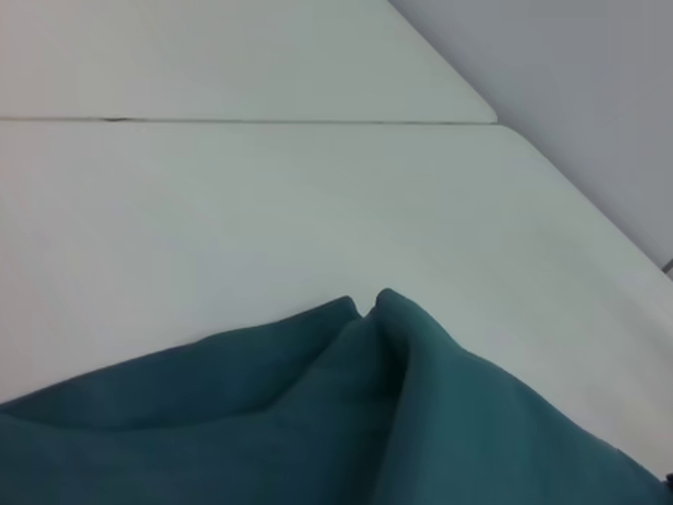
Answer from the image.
How far is pixel (120, 59) from me, looking through this camera? -> 49.3 cm
So how far away from us is pixel (449, 319) in this picture? -> 49.9 cm
What's the camera-distance offset of pixel (145, 204) beyond pixel (189, 401)? -> 8.0 cm
How far off is pixel (623, 106) from whoever took this picture? -> 77.7 cm
how far is it pixel (189, 401) to pixel (120, 59) -> 24.1 cm
Find the distance between pixel (575, 163) and the camera. -> 80.8 cm
How far does pixel (189, 371) lie from the point of view of this shot? -> 34.1 cm
What's the distance between pixel (449, 319) and pixel (189, 371)? -> 19.8 cm
